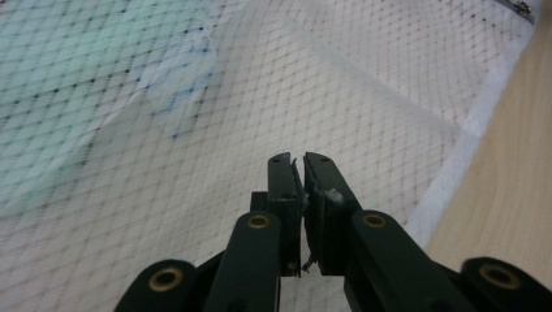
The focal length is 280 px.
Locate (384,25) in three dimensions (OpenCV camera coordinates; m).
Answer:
(0.075, -0.089, 0.191)

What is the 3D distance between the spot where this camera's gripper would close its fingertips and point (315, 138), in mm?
43

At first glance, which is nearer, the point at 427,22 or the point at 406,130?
the point at 406,130

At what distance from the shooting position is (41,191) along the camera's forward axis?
129 mm

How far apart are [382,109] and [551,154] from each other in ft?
0.310

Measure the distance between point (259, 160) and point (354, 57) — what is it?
9.2 cm

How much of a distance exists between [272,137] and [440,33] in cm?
14.3

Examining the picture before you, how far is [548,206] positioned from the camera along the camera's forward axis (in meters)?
0.141

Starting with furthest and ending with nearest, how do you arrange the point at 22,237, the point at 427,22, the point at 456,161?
1. the point at 427,22
2. the point at 456,161
3. the point at 22,237

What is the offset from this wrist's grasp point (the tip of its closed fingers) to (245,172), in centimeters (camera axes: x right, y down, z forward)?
(-2.5, 0.2, 3.0)

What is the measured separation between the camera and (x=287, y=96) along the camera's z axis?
16.1 cm

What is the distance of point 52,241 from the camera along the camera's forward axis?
122 mm

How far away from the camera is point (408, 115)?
16.0cm

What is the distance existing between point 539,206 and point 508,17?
0.142 m

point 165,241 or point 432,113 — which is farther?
point 432,113

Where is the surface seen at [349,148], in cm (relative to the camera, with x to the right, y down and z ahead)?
(3.9, -0.3, 14.8)

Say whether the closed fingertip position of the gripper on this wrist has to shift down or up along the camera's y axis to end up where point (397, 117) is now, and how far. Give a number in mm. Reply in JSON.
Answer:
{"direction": "up", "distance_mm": 28}

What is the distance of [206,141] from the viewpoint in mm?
147

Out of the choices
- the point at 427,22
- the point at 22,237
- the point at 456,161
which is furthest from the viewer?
the point at 427,22

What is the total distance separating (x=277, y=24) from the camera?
18.2cm

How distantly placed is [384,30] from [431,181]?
10.9 centimetres

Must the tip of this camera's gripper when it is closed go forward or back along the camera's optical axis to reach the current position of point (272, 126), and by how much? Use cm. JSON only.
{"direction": "forward", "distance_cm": 4.1}

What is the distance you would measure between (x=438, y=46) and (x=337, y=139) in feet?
0.347

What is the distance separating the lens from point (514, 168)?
0.487 feet

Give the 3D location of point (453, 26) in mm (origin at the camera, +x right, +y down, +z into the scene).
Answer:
(125, -90, 195)

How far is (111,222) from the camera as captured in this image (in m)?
0.128
